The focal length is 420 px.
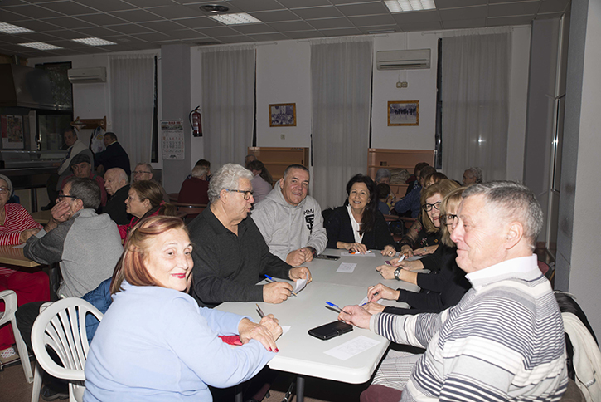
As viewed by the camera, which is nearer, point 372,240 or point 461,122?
point 372,240

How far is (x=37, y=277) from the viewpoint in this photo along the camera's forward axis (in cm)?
333

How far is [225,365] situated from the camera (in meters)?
1.34

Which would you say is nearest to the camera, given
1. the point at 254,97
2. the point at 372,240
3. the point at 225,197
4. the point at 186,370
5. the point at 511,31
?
the point at 186,370

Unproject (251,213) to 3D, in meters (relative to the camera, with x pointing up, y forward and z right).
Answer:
(-0.10, 3.40, -0.40)

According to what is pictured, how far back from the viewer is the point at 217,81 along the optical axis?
28.5ft

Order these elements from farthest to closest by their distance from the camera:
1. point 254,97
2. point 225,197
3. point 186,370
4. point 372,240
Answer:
point 254,97
point 372,240
point 225,197
point 186,370

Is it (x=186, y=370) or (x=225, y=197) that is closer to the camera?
(x=186, y=370)

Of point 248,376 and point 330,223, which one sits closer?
point 248,376

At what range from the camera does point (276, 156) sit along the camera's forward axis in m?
8.51

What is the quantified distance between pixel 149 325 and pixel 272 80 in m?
7.71

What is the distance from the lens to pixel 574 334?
153cm

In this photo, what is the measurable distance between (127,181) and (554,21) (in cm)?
661

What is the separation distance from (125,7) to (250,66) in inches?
109

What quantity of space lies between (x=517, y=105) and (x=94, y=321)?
715cm

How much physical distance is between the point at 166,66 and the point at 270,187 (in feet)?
14.5

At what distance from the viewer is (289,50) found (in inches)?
323

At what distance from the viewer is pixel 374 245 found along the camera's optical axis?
3752 millimetres

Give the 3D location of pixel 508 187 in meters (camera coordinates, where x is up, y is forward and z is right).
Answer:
(0.04, 1.30, 0.65)

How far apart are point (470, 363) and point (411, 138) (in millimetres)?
6940

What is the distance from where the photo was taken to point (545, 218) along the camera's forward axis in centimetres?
663

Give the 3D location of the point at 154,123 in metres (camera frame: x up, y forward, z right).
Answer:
(1.73, 9.27, -3.25)

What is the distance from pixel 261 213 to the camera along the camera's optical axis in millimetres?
3379
